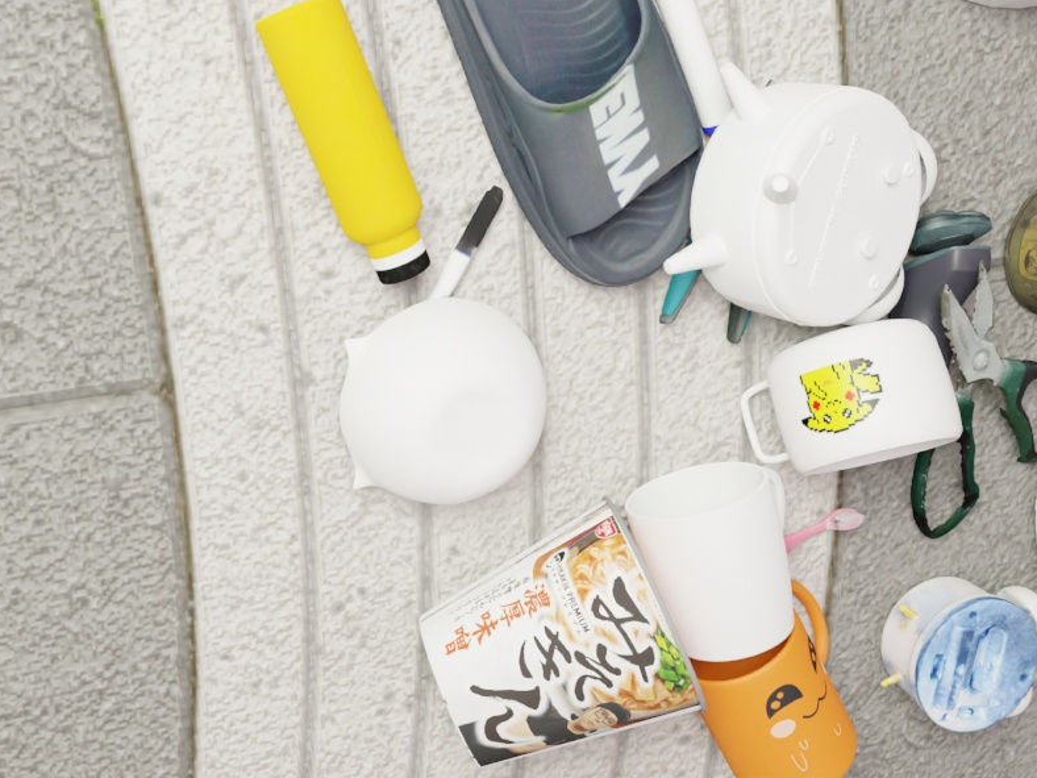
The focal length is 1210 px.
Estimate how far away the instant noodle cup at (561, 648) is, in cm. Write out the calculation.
Opposite edges: (443, 699), (659, 601)
Physical span ≈ 12.9 cm
Span in the image = √((659 - 443)² + (699 - 601)²) = 237 px
Depth = focal length × physical span / span in the image = 1210 × 12.9 / 237 = 65.9 cm
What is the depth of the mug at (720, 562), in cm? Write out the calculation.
Opposite edges: (711, 462), (711, 663)
Physical span ≈ 11.4 cm
Span in the image = 663 - 462 = 201 px
Depth = focal length × physical span / span in the image = 1210 × 11.4 / 201 = 68.6 cm
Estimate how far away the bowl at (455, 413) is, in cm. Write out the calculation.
Opposite edges: (337, 404), (547, 403)
Physical span ≈ 11.0 cm
Span in the image = √((547 - 337)² + (404 - 403)²) = 210 px
Depth = focal length × physical span / span in the image = 1210 × 11.0 / 210 = 63.4 cm
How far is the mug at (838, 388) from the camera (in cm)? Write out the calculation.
Opposite edges: (742, 420), (949, 371)
Physical span ≈ 12.0 cm
Span in the image = √((949 - 742)² + (420 - 371)²) = 213 px
Depth = focal length × physical span / span in the image = 1210 × 12.0 / 213 = 68.2 cm
